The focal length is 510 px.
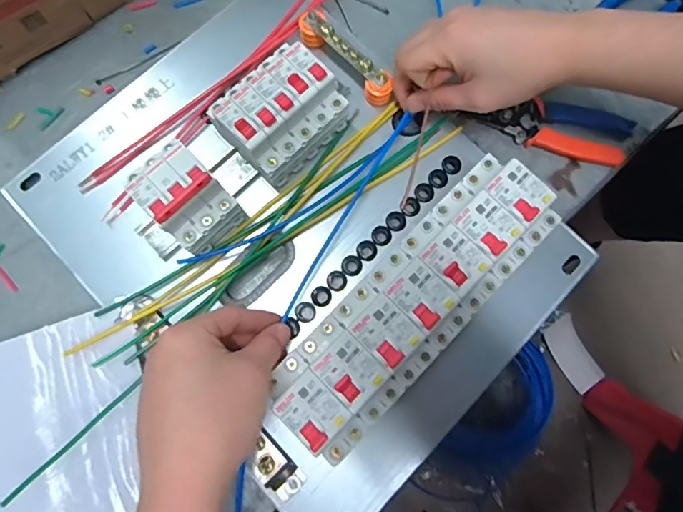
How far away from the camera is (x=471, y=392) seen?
16.48 inches

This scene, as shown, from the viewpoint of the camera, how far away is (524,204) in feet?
1.22

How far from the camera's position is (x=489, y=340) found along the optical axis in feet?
1.38

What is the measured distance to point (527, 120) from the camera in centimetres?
47.1

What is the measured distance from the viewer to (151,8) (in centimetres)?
48.9

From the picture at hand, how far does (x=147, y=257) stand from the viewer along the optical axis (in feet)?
1.44

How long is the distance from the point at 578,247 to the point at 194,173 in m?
0.32

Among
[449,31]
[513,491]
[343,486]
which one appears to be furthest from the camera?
[513,491]

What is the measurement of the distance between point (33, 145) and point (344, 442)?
375 millimetres

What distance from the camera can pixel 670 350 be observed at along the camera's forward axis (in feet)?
2.87

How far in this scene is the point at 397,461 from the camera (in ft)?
1.36

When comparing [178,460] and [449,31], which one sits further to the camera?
[449,31]

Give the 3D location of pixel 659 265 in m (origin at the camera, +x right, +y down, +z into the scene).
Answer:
(0.563, 0.014, 0.900)

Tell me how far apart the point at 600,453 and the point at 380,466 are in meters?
0.61

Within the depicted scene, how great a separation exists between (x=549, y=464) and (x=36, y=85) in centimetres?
86.8

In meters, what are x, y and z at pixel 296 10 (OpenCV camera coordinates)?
(-0.044, -0.241, 0.480)

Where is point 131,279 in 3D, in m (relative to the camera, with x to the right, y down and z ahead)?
(-0.174, 0.017, 0.435)

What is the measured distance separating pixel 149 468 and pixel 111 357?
0.12m

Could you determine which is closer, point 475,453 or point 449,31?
point 449,31

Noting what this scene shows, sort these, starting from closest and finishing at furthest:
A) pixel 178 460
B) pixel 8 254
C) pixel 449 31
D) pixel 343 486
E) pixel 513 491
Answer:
pixel 178 460
pixel 449 31
pixel 343 486
pixel 8 254
pixel 513 491

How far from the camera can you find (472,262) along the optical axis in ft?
1.20

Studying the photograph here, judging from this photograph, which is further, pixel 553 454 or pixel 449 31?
pixel 553 454

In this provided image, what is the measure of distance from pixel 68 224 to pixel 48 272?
0.04 meters
